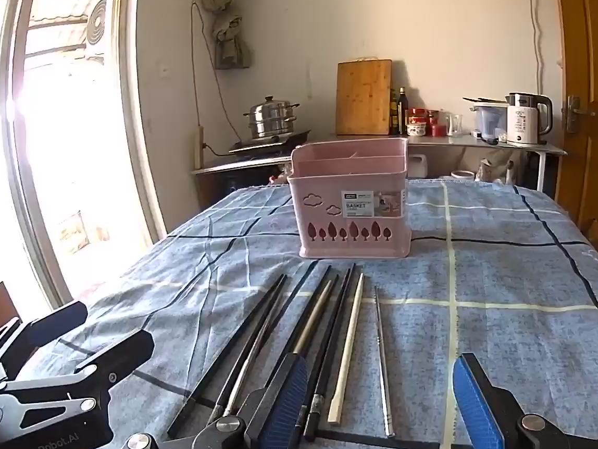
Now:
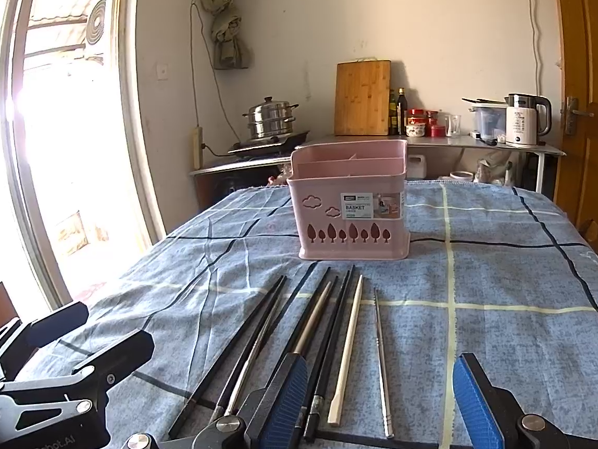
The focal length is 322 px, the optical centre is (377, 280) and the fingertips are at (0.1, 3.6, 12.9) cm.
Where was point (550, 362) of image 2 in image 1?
[552, 361]
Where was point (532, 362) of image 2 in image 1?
[534, 360]
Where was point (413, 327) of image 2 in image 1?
[414, 325]
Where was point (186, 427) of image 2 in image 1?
[186, 426]
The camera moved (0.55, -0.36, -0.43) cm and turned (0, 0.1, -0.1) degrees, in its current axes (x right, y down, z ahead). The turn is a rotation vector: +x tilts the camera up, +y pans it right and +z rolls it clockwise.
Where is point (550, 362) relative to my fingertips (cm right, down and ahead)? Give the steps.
In image 1: (552, 361)
Lens distortion: too large to triangulate
Depth: about 23.5 cm
Right of the camera: about 14.5 cm
Down from the camera: about 6.9 cm
Offset = (right, down, depth) - fingertips = (14.5, 6.9, 23.5) - (0.1, 3.6, 12.9) = (14.4, 3.3, 10.6) cm
Between the fingers? no
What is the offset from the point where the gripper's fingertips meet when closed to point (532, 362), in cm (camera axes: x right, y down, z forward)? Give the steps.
In image 1: (534, 360)
Lens distortion: too large to triangulate
Depth: about 24.0 cm
Right of the camera: about 13.0 cm
Down from the camera: about 6.8 cm
Offset = (right, down, depth) - fingertips = (13.0, 6.8, 24.0) - (0.1, 3.6, 12.9) = (12.9, 3.2, 11.1) cm
Between the fingers? no
